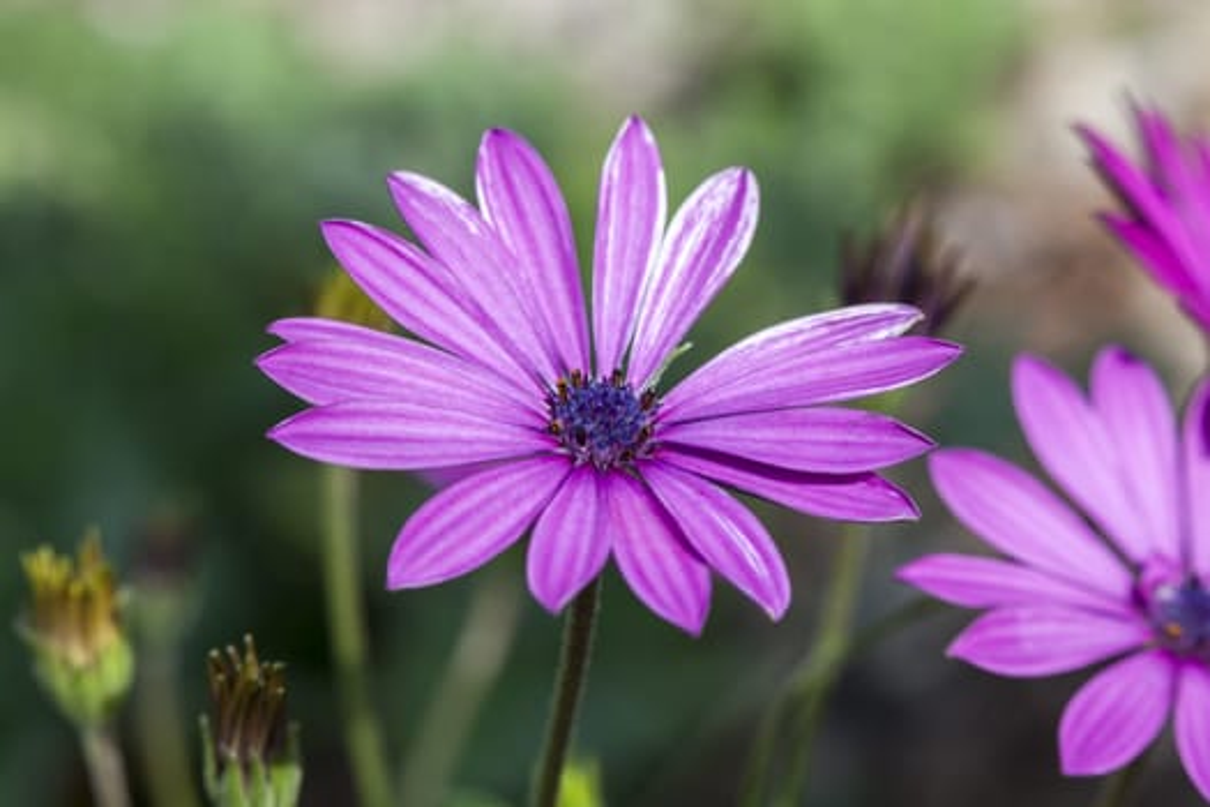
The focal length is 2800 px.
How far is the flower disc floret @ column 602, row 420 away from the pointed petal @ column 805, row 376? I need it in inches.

0.9

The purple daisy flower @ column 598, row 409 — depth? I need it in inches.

10.6

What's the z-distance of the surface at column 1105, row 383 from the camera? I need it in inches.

11.4

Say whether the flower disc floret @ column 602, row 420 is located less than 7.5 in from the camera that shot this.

No

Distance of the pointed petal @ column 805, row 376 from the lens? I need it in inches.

9.9

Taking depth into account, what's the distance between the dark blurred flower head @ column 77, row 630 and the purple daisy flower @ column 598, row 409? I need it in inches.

2.3

